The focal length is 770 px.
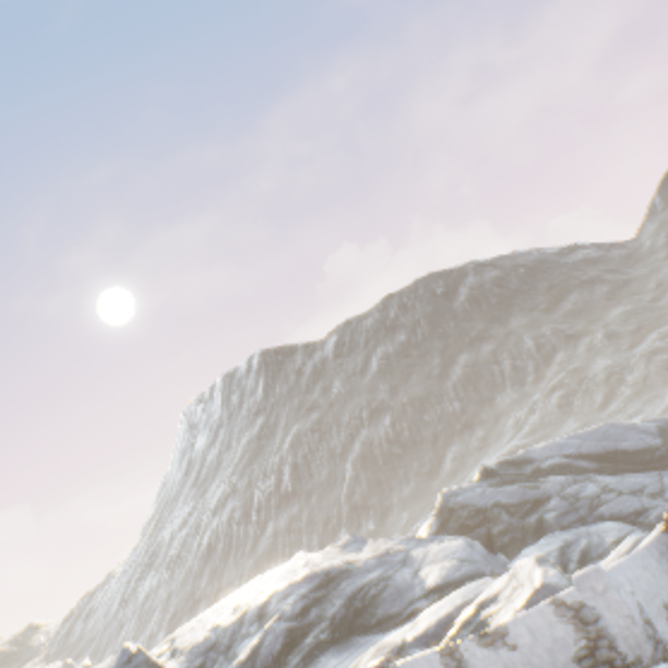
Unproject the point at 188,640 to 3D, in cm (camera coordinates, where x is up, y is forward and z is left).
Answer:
(-1341, 3523, 687)

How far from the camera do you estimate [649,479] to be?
131 feet

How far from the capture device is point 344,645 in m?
30.7

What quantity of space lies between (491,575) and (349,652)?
22.2 feet

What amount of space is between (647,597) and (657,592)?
630 mm

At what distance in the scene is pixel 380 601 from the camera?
109 feet

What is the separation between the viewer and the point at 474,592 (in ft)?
98.7

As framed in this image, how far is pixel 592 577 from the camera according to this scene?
19.7 meters

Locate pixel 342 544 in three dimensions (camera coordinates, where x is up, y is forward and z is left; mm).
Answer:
(-10128, 40158, 173)

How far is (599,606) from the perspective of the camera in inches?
773

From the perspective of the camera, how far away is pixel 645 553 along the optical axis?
22.1 meters

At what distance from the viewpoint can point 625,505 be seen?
38393 millimetres

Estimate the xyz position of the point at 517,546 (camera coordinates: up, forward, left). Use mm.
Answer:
(-9823, 40589, -8030)

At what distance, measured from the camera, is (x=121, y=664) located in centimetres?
2799
